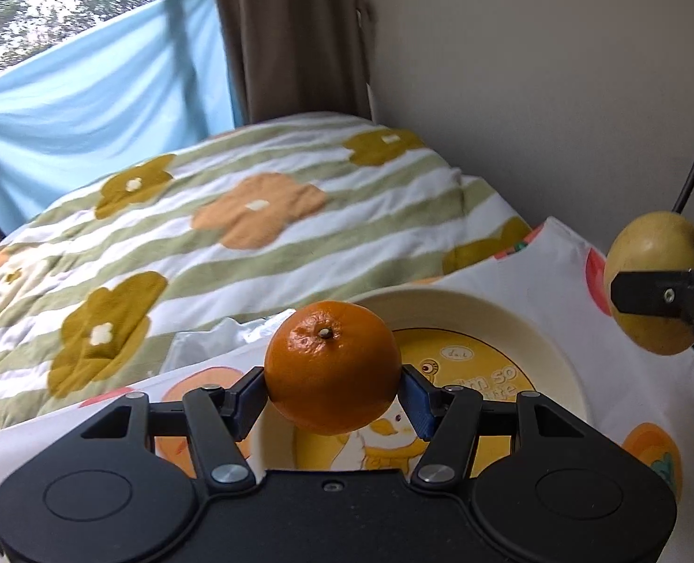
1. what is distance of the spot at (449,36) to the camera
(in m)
0.773 meters.
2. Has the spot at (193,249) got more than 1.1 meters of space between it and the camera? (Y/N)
N.
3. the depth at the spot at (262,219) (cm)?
69.2 centimeters.
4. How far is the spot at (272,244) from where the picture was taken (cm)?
63.8 centimeters.
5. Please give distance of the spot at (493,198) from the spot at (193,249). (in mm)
601 millimeters.
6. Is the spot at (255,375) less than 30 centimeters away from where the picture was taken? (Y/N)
Y.
